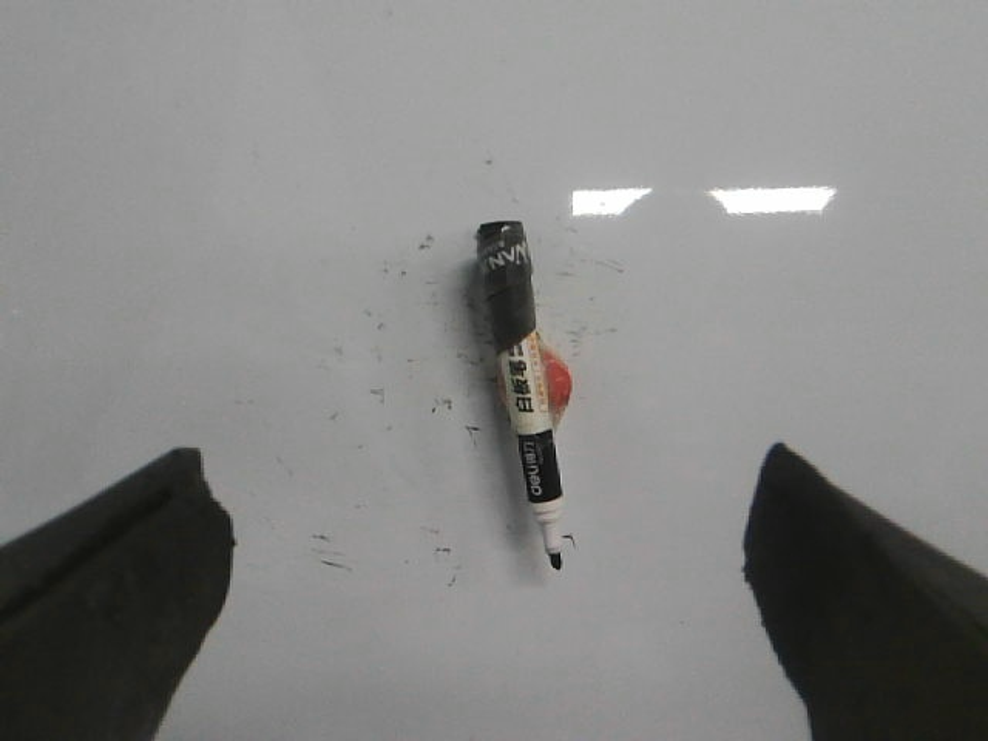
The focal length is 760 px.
Please estimate the real-world length of the marker at (502,247), taking its longest visible dimension. Answer in centimeters. No need to be exact. Answer: 14
the depth at the marker at (502,247) in centimeters? No need to be exact. Answer: 28
